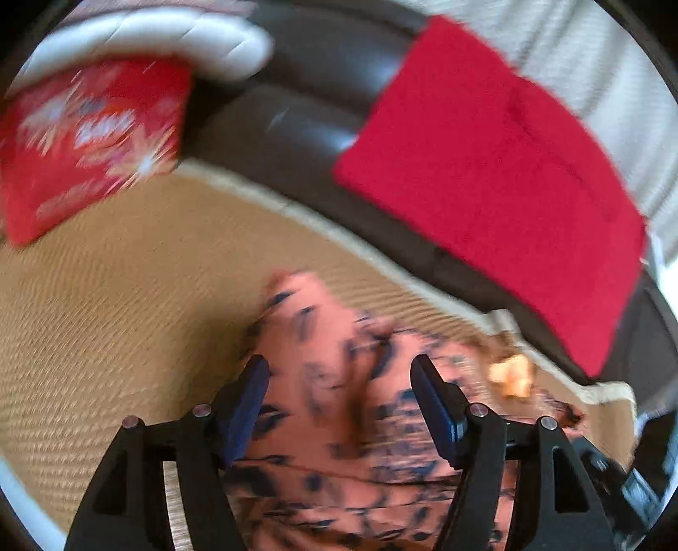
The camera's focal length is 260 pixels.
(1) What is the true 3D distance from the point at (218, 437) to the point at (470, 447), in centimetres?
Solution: 7.5
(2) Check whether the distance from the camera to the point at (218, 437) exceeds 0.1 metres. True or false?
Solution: false
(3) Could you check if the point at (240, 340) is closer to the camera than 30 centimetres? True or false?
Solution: true
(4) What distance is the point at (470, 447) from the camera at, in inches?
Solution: 2.4
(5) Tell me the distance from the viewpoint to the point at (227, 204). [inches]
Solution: 12.4
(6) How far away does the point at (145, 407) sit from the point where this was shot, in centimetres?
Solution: 12.7
